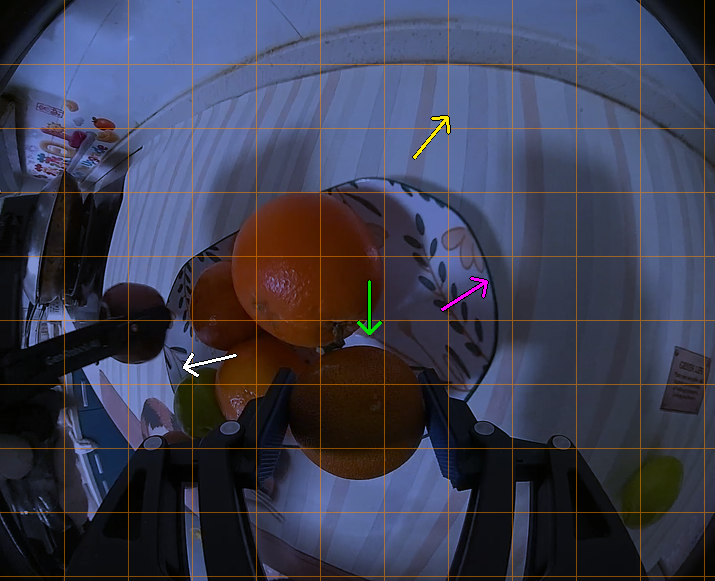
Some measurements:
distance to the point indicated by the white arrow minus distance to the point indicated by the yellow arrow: 0.057 meters
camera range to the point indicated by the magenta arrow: 0.127 meters
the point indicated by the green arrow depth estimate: 0.170 meters
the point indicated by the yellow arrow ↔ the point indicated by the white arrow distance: 0.312 meters
